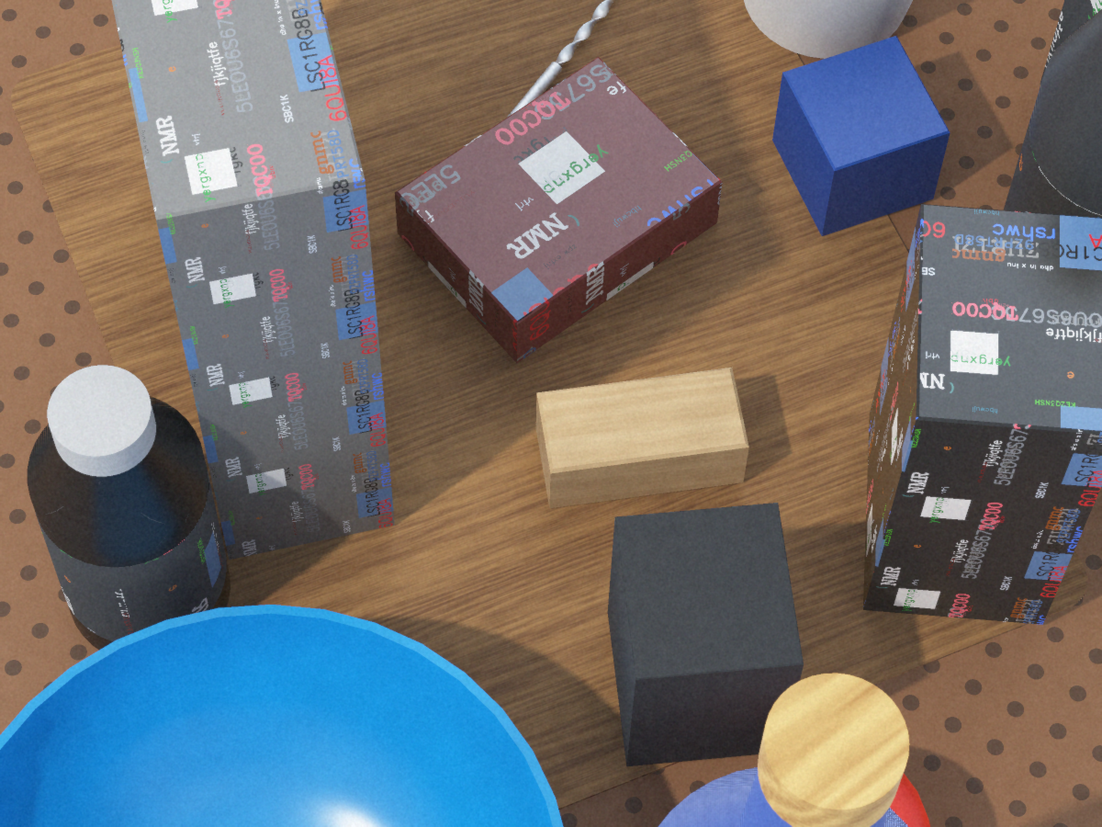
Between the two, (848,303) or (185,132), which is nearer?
(185,132)

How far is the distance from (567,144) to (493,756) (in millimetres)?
236

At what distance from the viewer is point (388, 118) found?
3.274 feet

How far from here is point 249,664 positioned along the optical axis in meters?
0.852

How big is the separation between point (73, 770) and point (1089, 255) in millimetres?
345

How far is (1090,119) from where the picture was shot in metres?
0.822

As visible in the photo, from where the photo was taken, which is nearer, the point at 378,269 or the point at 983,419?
the point at 983,419

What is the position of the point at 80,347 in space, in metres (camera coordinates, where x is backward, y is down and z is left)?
(-0.953, -0.023, 0.163)

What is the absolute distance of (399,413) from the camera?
94.1 centimetres

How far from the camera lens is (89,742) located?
844 mm

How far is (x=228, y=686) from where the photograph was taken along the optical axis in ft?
2.808

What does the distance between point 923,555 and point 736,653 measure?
8.2cm

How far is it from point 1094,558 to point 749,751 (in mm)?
138

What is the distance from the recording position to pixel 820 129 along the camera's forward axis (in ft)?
3.102

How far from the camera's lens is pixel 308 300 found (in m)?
0.780

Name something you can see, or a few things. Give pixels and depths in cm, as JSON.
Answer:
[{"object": "bottle", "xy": [125, 506], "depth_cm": 81.2}, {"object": "block", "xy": [860, 135], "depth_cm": 94.4}]

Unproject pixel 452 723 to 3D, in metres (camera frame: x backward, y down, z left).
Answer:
(-0.842, 0.095, 0.030)

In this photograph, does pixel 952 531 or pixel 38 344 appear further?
pixel 38 344
